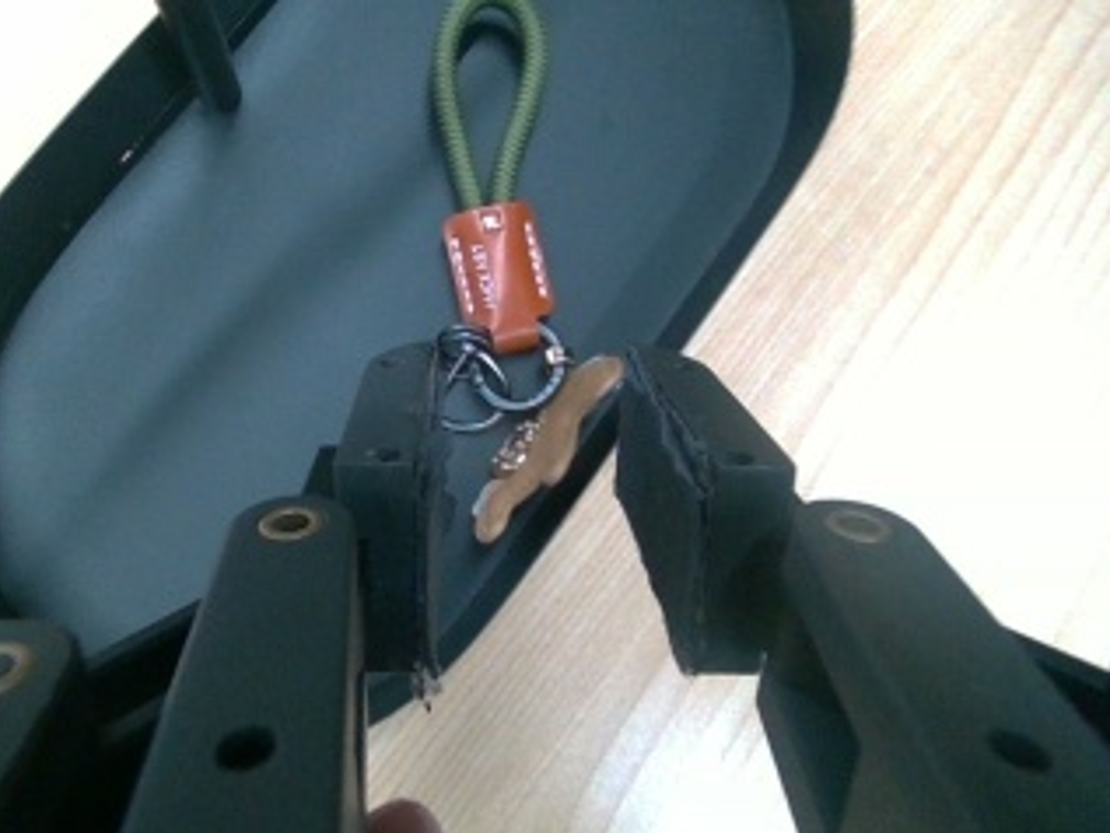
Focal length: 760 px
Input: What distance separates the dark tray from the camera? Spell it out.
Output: twenty-one centimetres
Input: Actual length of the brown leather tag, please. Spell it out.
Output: four centimetres
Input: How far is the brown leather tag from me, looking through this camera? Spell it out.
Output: twenty-one centimetres
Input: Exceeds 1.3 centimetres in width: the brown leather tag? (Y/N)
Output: Y
